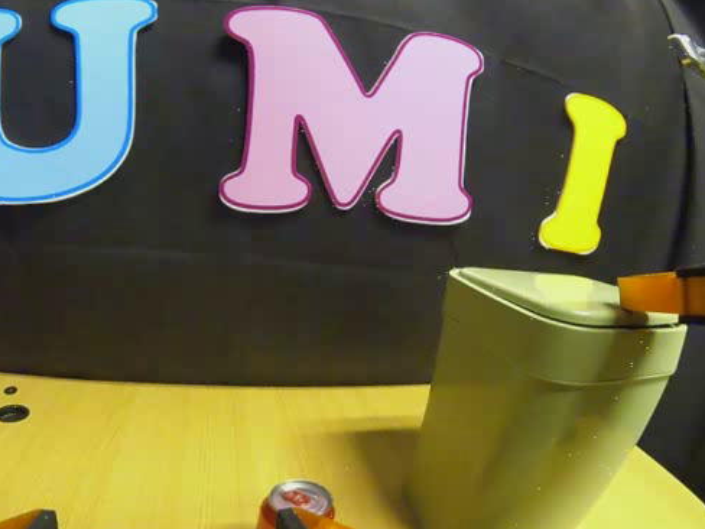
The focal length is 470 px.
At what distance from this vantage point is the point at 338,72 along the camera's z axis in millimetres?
553

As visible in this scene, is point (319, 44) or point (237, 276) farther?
point (237, 276)

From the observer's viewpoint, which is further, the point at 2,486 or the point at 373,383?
the point at 373,383

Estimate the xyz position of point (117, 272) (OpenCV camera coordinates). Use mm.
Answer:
(-309, 8, 557)

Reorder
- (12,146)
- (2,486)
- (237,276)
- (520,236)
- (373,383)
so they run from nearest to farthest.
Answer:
1. (2,486)
2. (12,146)
3. (237,276)
4. (520,236)
5. (373,383)

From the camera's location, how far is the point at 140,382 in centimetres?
65.1

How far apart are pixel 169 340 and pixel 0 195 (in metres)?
0.338

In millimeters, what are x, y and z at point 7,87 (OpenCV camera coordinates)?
(-393, -274, 422)

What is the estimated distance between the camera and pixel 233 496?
0.435 meters

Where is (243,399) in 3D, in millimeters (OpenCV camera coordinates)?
(-159, 234, 665)

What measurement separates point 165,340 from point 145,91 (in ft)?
1.303

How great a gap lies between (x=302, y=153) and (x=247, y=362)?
350 millimetres

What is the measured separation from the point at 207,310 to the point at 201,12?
18.04 inches

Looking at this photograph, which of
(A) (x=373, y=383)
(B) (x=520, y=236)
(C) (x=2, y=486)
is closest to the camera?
(C) (x=2, y=486)

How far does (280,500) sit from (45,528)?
24.9cm

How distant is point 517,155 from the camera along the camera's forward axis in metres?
0.654

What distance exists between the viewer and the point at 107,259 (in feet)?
1.791

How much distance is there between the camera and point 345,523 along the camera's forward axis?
16.54 inches

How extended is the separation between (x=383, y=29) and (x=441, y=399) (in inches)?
19.98

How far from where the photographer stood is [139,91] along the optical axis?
491 mm

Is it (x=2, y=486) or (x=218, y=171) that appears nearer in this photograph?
(x=2, y=486)

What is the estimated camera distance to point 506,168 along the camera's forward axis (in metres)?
0.660

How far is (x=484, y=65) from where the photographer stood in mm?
619
